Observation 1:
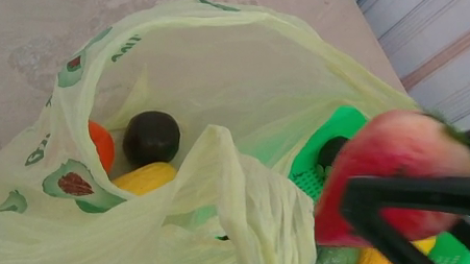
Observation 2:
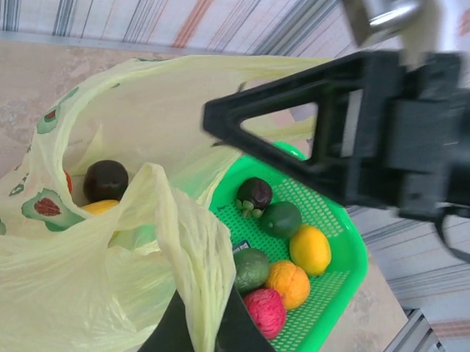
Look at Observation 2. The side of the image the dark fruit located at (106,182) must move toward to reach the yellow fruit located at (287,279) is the right.
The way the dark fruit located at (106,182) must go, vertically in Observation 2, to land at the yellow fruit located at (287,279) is down.
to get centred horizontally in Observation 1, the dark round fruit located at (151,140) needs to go right.
